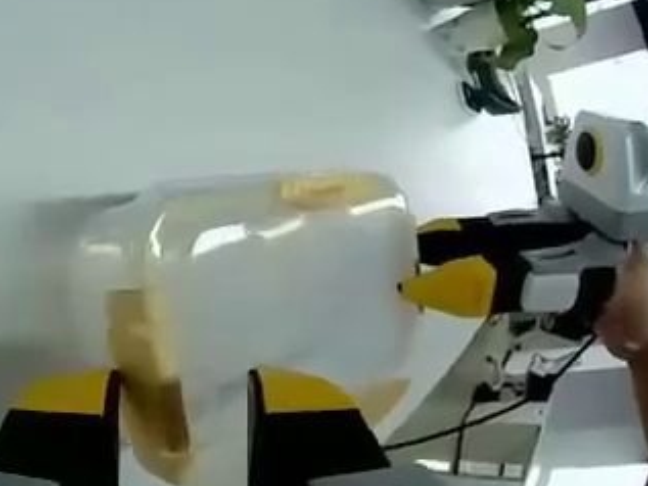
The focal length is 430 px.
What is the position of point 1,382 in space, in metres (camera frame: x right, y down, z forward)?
(-0.116, 0.060, 0.126)

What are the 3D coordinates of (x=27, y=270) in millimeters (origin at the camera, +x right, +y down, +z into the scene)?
(-111, 15, 138)

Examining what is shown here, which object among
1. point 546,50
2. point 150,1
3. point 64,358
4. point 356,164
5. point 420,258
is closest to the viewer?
point 64,358

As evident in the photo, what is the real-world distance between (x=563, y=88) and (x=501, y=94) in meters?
4.245

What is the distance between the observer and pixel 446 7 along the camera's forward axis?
592 millimetres

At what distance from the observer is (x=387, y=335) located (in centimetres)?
21.8

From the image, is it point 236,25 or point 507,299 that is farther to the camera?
point 236,25

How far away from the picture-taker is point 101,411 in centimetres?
8.5

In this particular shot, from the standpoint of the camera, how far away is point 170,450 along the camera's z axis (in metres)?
0.113

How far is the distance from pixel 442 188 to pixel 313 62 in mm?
271

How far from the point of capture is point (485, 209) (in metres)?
0.710

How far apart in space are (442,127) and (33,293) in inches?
20.63

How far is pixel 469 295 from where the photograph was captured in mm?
211

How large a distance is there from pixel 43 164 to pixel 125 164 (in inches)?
1.57

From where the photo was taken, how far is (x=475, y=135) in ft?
2.325

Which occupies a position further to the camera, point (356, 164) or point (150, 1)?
point (356, 164)

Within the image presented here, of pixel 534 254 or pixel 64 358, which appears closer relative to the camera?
pixel 64 358

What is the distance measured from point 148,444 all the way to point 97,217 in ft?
0.329

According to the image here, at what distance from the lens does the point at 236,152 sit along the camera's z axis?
236 mm

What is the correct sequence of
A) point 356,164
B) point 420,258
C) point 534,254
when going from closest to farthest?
point 534,254 → point 420,258 → point 356,164

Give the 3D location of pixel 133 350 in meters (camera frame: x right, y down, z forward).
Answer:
(-0.050, 0.031, 0.108)

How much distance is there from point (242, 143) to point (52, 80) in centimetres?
11.5

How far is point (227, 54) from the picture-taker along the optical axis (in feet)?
0.771
